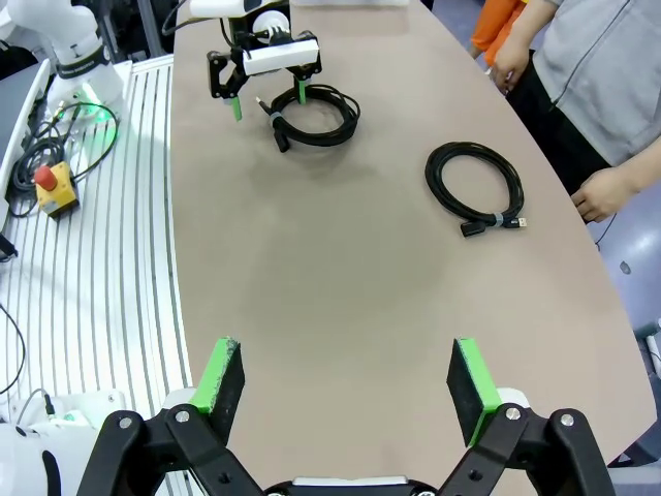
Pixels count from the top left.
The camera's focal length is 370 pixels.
The camera sees point (130, 45) at a depth of 1.7 m.
As for point (201, 189) and point (642, 353), the farther away is point (642, 353).
The real-world distance between point (636, 265) and point (130, 45) is approximately 3.2 m.
